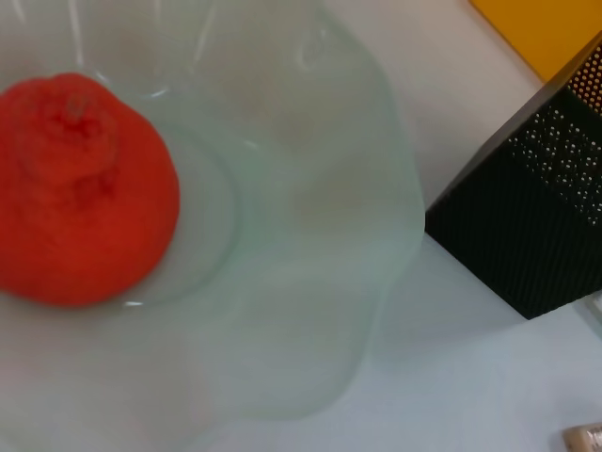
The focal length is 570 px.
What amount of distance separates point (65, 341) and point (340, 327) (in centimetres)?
11.1

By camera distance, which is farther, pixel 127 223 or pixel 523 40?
pixel 523 40

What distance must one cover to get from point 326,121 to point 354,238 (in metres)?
0.06

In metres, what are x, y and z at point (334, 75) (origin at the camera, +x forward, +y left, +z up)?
(0.273, -0.019, 0.073)

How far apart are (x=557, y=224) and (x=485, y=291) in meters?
0.06

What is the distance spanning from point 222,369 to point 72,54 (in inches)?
6.19

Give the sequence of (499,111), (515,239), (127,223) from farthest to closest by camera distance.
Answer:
(499,111)
(515,239)
(127,223)

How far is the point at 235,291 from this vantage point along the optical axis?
0.24 metres

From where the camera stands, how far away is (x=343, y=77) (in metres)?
0.27

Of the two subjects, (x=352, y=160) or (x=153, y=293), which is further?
(x=352, y=160)

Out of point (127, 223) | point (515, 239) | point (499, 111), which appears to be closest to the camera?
point (127, 223)

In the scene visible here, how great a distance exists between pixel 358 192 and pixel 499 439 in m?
0.12

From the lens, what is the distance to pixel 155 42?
270 mm

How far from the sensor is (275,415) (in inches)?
9.00

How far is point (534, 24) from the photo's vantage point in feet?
1.09

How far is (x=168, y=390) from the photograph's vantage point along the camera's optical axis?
0.22 m

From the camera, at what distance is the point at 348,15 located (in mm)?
332

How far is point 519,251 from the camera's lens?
25.2cm

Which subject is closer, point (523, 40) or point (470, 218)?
point (470, 218)

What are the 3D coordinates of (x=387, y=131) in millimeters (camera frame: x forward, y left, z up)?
(273, -44, 46)

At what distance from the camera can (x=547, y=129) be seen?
0.21m

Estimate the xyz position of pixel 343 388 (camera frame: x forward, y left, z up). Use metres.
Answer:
(0.238, -0.020, -0.066)

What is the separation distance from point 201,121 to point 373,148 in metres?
0.08
